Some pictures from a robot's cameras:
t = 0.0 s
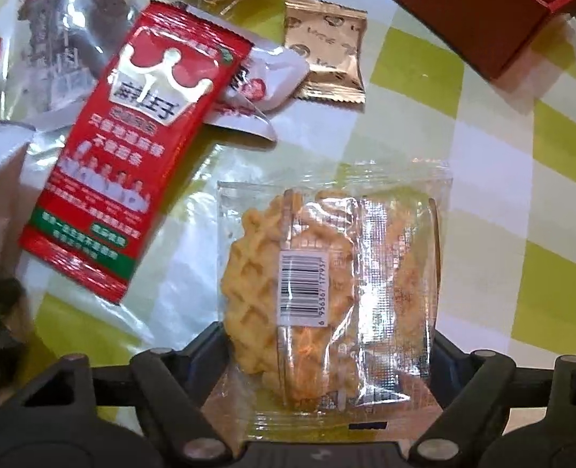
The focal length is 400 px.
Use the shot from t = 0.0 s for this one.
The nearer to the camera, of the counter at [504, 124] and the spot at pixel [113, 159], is the spot at pixel [113, 159].
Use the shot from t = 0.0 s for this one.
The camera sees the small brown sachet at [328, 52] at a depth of 20 cm.
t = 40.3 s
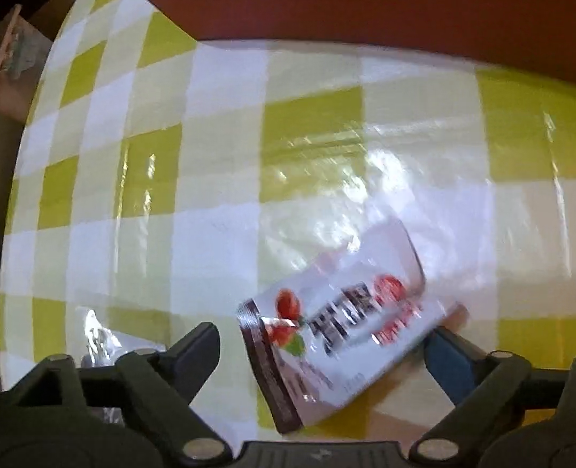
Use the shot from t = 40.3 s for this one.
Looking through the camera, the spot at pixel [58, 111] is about 31 cm away.
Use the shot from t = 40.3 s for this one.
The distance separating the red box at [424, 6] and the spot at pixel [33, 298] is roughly 33 cm.
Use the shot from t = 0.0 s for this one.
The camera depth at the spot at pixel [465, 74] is 22 cm.
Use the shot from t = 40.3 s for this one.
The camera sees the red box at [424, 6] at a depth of 14 cm.
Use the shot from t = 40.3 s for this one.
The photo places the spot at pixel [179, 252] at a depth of 21 cm.
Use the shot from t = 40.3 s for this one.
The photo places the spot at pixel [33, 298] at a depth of 28 cm.
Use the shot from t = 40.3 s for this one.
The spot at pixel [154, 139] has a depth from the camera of 24 cm.
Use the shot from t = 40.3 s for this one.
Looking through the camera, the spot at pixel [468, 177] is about 15 cm away.
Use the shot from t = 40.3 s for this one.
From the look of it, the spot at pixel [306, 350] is 16 cm from the camera.
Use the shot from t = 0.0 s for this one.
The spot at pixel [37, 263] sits 16 cm from the camera.
